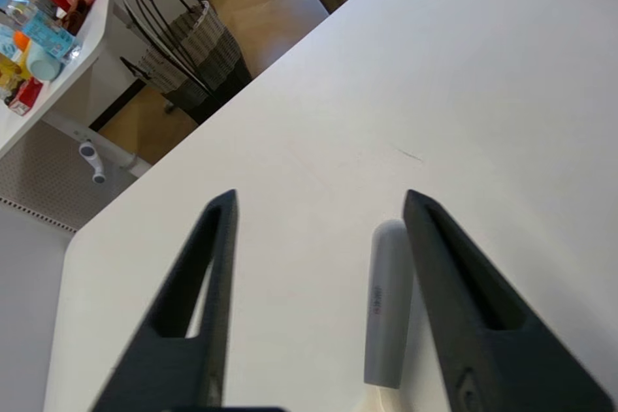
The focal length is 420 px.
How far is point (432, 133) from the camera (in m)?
0.290
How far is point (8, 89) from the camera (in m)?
1.196
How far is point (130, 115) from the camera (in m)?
3.007
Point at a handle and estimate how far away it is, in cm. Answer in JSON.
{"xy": [389, 303], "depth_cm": 21.8}
